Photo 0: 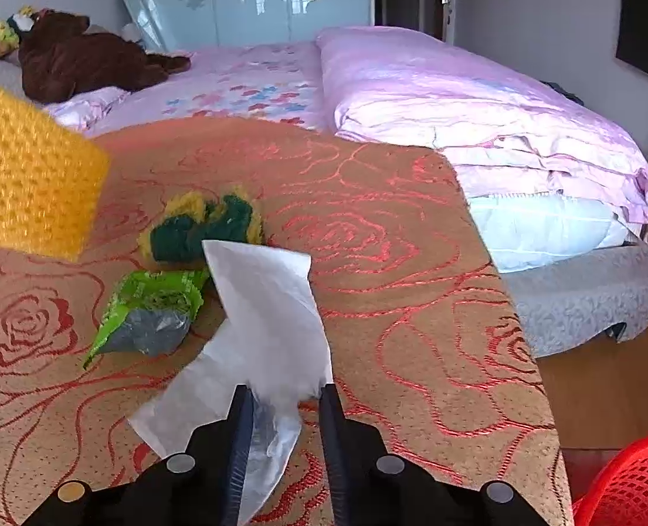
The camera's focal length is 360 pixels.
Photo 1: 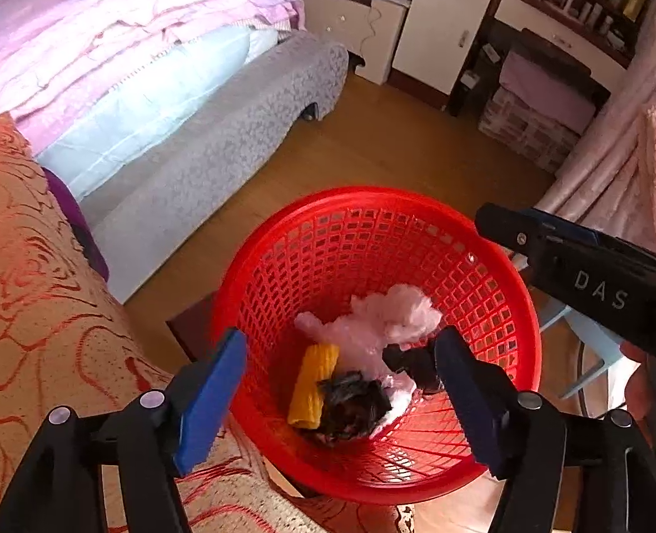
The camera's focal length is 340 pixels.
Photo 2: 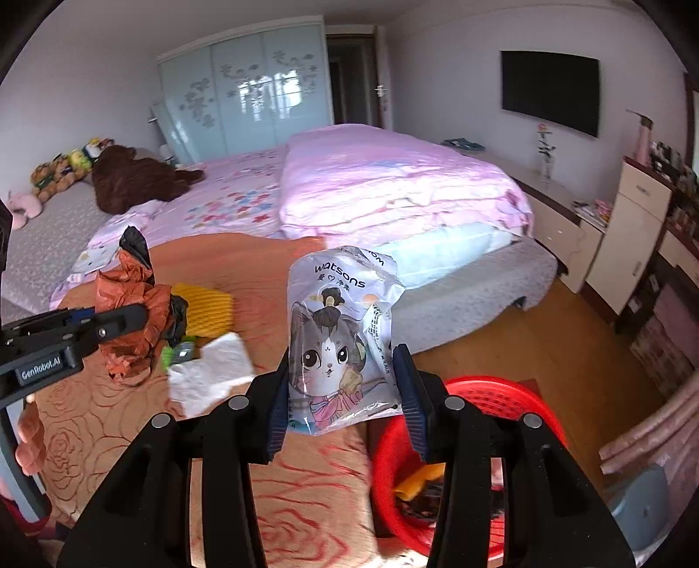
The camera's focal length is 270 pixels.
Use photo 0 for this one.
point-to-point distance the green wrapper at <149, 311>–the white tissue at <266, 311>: 4.7 centimetres
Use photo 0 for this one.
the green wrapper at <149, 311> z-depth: 12.8 centimetres
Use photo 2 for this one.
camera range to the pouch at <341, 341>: 9.7 centimetres
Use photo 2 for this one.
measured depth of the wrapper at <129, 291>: 13.9 centimetres
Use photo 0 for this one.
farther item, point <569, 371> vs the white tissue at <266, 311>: point <569, 371>
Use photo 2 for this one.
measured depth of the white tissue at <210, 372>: 22.2 centimetres
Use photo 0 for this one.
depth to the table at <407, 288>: 17.9 centimetres
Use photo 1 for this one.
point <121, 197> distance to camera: 56.4 centimetres
